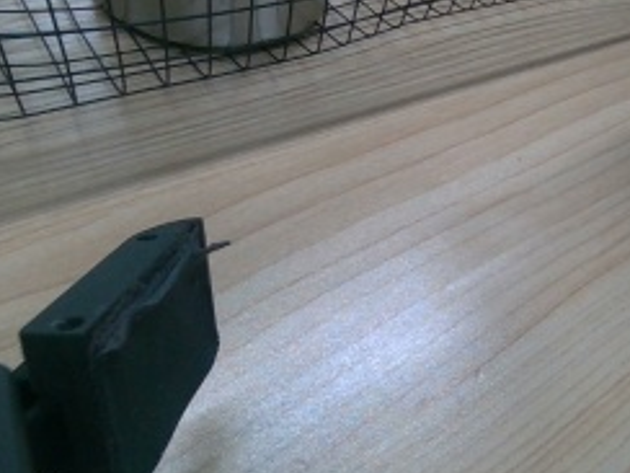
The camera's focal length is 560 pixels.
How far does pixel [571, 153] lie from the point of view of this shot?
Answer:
About 193 mm.
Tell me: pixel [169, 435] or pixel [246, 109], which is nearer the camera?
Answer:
Pixel [169, 435].
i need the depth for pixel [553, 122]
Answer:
About 203 mm.
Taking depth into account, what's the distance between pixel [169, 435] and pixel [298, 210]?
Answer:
About 85 mm.
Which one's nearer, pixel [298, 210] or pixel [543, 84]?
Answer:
Pixel [298, 210].
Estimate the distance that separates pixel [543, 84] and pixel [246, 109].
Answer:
About 119 mm.
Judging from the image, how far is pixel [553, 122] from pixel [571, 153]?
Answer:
About 16 mm.
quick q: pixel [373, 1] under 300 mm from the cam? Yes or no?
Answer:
Yes.
